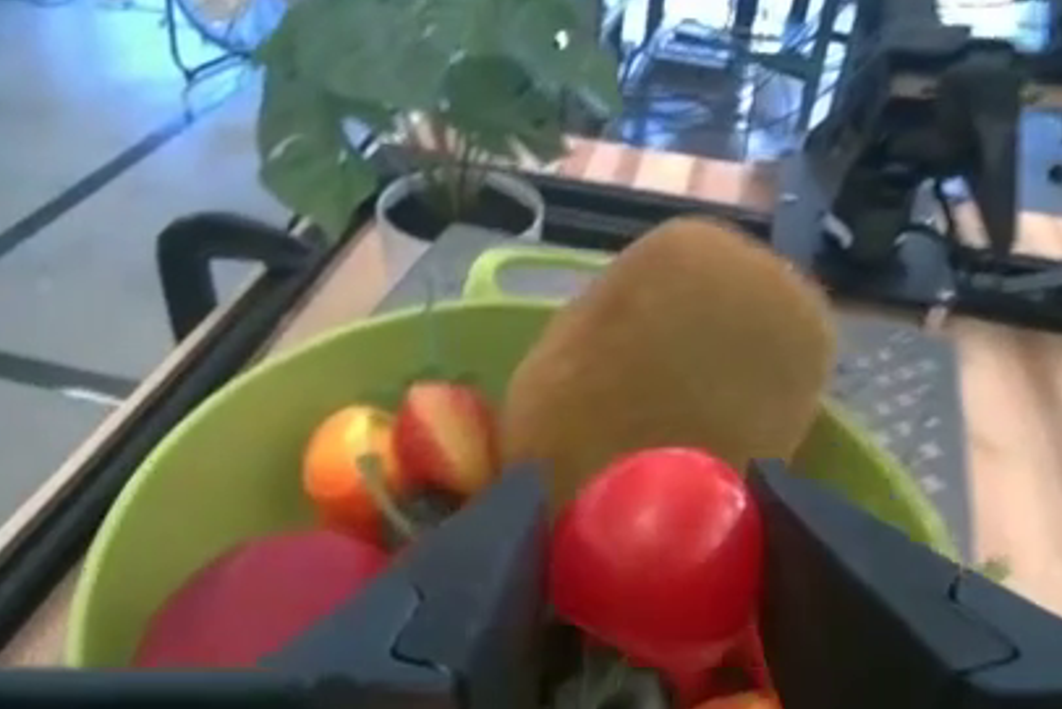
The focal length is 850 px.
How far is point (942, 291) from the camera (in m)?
0.57
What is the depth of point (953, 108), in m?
0.35
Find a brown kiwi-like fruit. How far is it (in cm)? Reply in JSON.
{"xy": [684, 357], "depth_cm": 15.0}
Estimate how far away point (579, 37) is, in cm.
41.4
